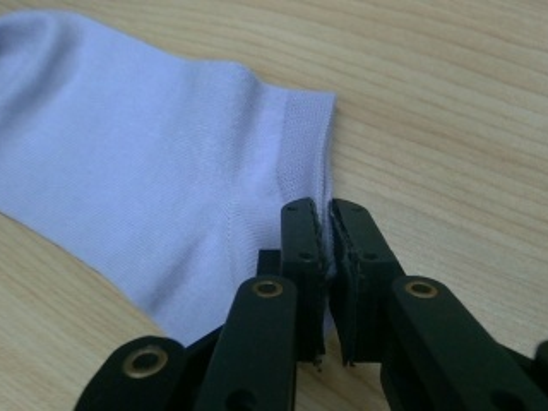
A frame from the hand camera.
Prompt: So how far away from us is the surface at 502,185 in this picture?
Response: approximately 0.115 m

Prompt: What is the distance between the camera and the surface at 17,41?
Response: approximately 0.149 m

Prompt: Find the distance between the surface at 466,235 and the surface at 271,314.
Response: approximately 0.077 m

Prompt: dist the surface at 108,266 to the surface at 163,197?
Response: approximately 0.024 m

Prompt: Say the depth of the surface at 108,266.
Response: approximately 0.103 m

